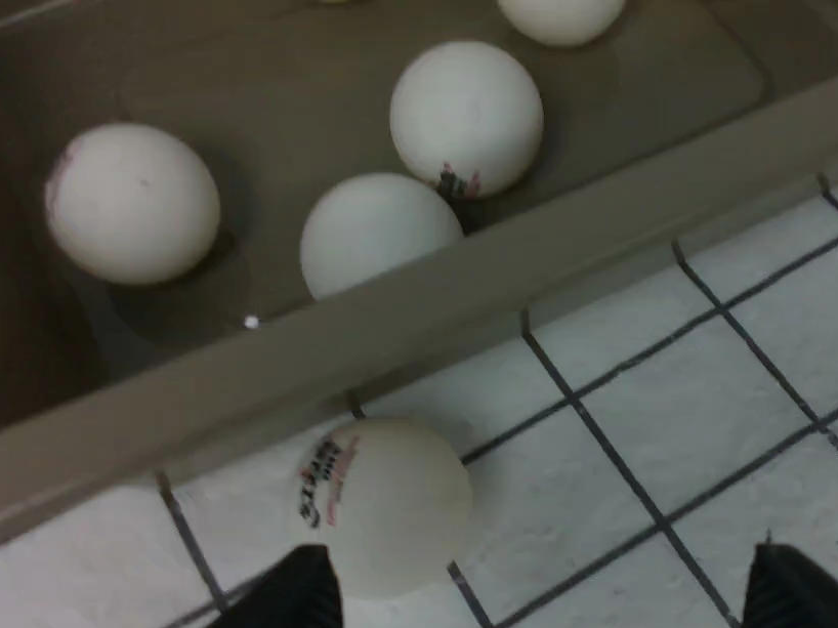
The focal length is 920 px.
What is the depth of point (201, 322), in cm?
25.2
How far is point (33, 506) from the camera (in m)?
0.139
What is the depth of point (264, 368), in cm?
15.2
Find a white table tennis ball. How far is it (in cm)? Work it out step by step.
Position in the image: (129, 187)
Edge pixels: (98, 276), (169, 134)
Apparent size = √((169 - 98)² + (276 - 134)²) = 159 px
True size ≈ 4.2 cm
Depth = focal length × true size / apparent size = 920 × 4.2 / 159 = 24.3 cm
